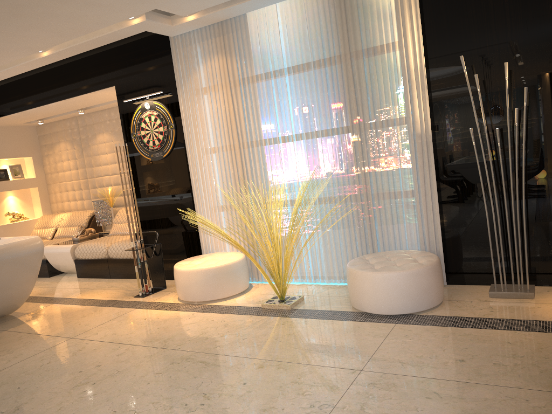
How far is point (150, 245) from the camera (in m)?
5.147
